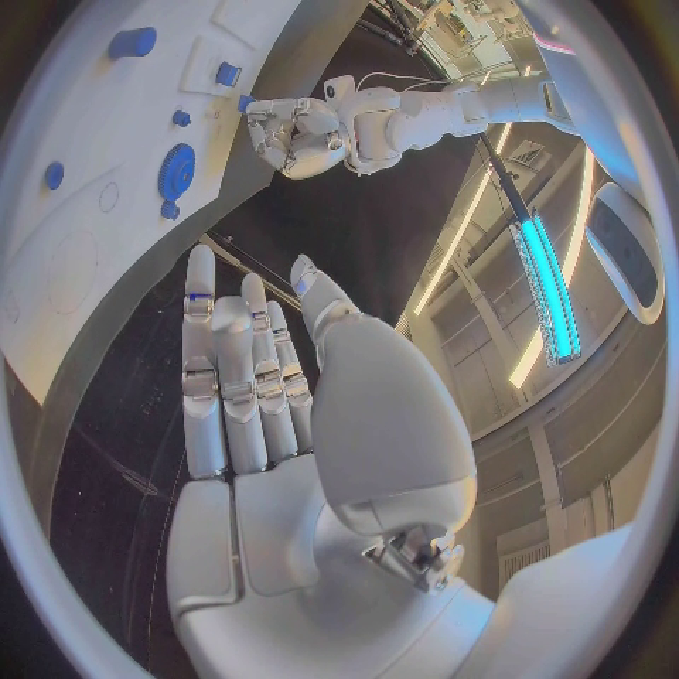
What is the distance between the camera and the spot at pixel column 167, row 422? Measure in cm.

about 51.1 centimetres

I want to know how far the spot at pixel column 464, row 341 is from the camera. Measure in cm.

about 240.4 centimetres

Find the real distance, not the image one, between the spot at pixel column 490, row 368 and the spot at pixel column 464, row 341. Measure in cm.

about 49.2 centimetres

